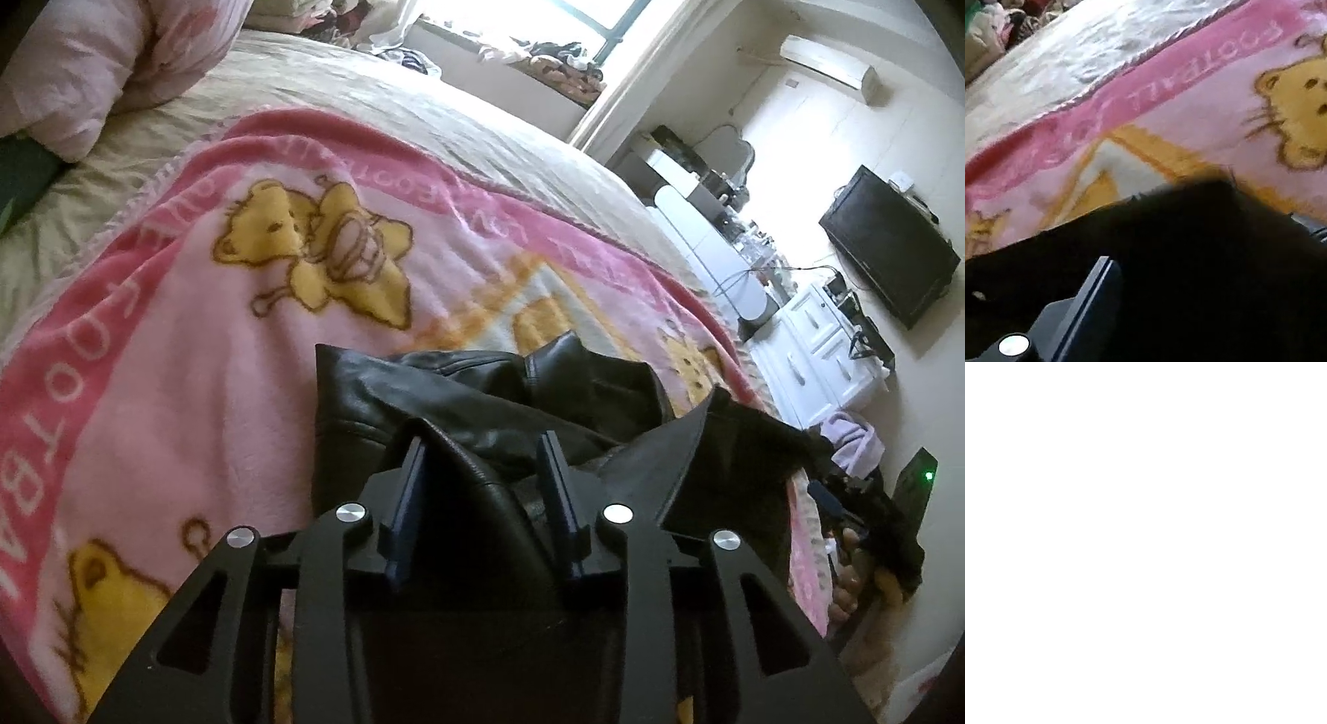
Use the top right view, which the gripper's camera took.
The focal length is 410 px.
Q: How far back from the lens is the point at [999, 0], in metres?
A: ~2.029 m
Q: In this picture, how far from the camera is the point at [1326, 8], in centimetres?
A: ~42.7 cm
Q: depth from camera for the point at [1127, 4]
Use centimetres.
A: ~108.3 cm
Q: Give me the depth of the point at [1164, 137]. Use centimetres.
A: ~45.0 cm
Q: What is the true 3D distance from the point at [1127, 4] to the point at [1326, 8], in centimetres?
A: ~77.0 cm
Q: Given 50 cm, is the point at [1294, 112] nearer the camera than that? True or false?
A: True
